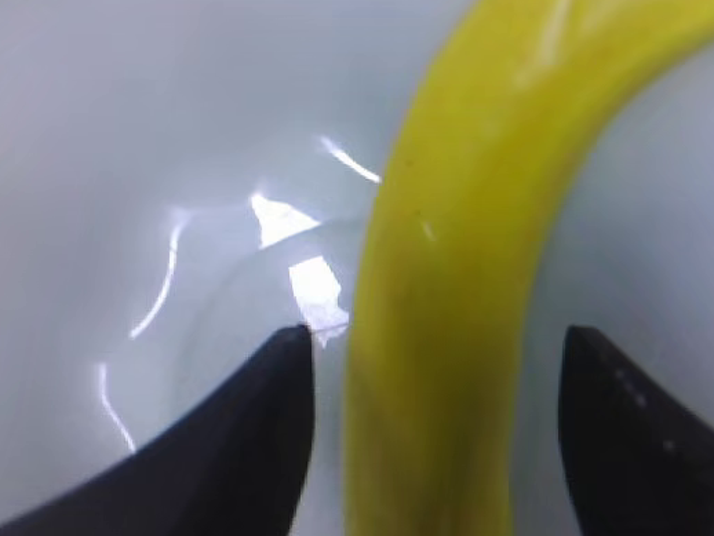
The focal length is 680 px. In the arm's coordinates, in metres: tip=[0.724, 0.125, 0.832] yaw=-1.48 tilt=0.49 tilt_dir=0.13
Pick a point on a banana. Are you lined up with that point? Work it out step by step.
Banana: at (437, 239)
Going straight down, the gripper lands at: (435, 369)
Gap right in the picture ≈ 0.001 m
Gap up in the picture ≈ 0.029 m
Picture right, in the arm's axes = (cos(yaw), sin(yaw)) = (cos(-1.48), sin(-1.48)) = (0.091, -0.996)
Picture up, in the arm's axes = (-sin(yaw), cos(yaw)) = (0.996, 0.091)
Move = gap right × picture right + gap up × picture up = 0.001 × (0.091, -0.996) + 0.029 × (0.996, 0.091) = (0.029, 0.002) m
Goal = tip + move = (0.724, 0.125) + (0.029, 0.002) = (0.753, 0.127) m
Length of the move = √(0.029² + 0.002²) = 0.029 m
Lined up (within 0.02 m)? 0.029 ≥ 0.02, so no
